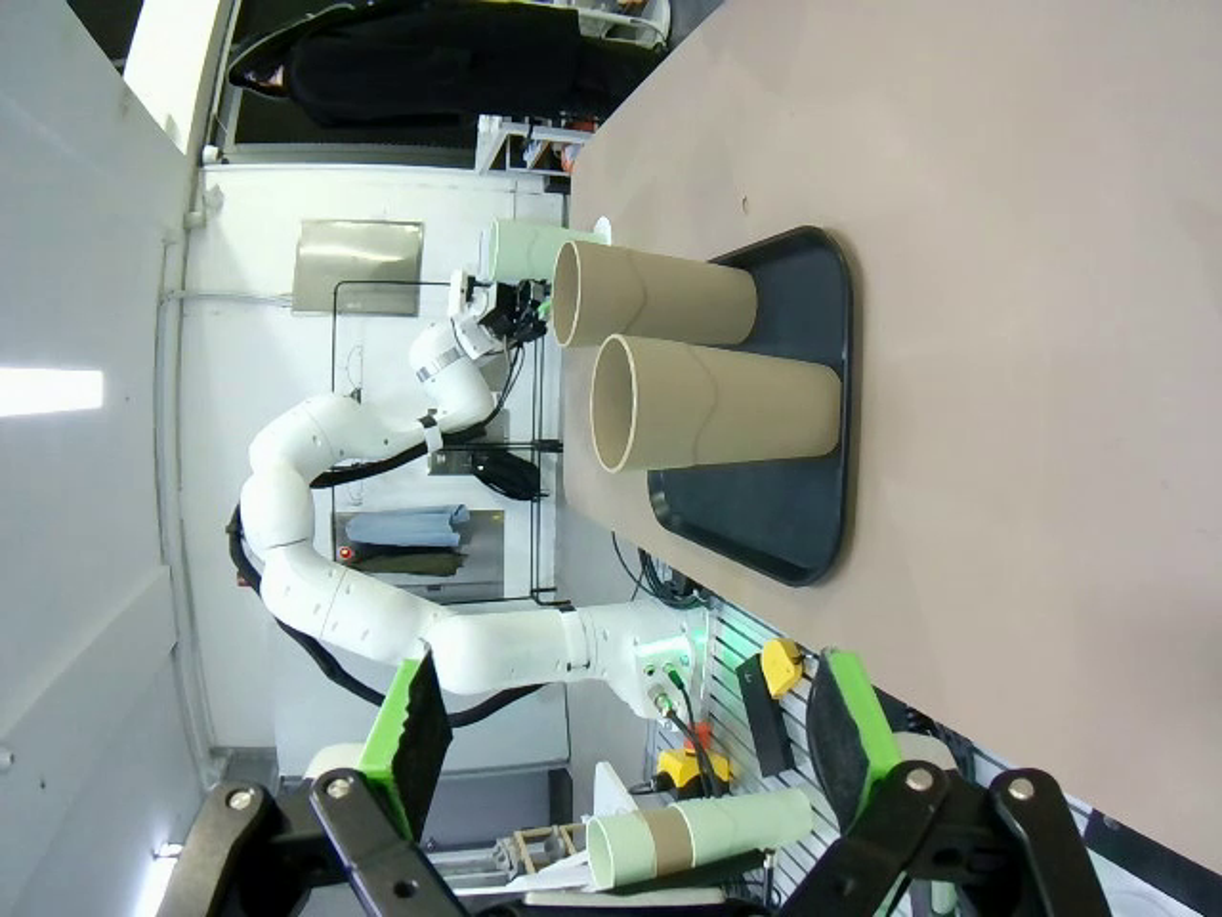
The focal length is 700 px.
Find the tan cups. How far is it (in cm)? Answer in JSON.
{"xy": [716, 402], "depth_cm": 41.1}
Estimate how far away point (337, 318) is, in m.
3.837
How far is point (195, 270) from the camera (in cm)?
355.1
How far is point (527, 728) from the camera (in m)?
4.428
